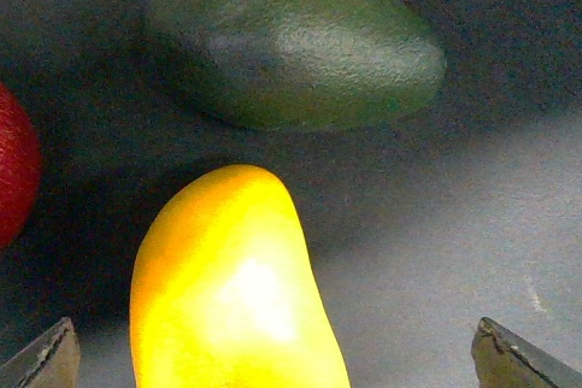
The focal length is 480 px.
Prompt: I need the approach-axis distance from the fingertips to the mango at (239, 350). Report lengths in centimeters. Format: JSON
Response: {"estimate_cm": 1.4}

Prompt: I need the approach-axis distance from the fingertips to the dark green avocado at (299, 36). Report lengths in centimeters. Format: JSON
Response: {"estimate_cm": 6.8}

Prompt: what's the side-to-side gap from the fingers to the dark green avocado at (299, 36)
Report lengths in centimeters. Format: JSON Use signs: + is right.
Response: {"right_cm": 1.2}

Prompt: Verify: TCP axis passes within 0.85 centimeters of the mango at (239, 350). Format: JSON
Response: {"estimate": false}

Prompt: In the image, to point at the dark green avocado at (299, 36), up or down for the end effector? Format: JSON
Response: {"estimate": "up"}

